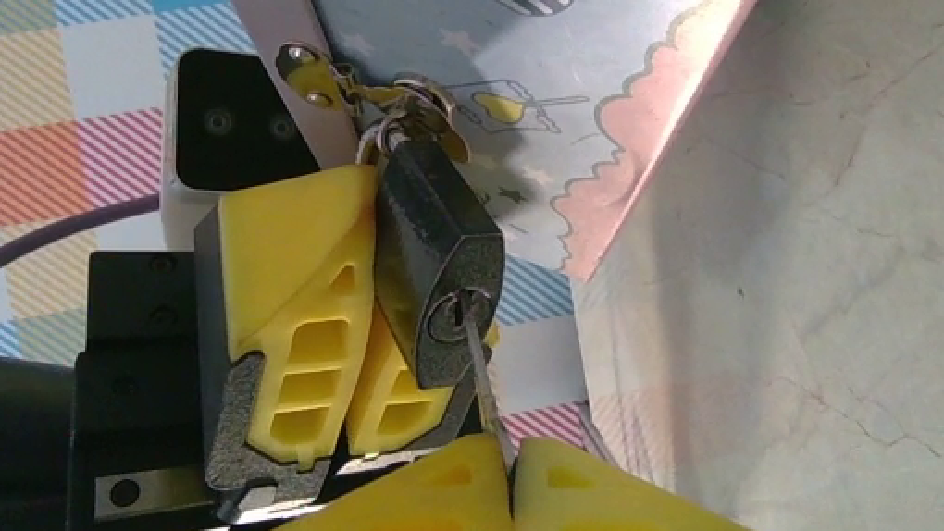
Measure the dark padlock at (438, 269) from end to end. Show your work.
Actual span ≈ 4.0 cm
Edge pixels: (436, 386), (442, 151)
Span in pixels = √((442 - 436)² + (386 - 151)²) = 235 px
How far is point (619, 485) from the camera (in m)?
0.076
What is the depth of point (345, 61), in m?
0.131
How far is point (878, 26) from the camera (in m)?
0.161
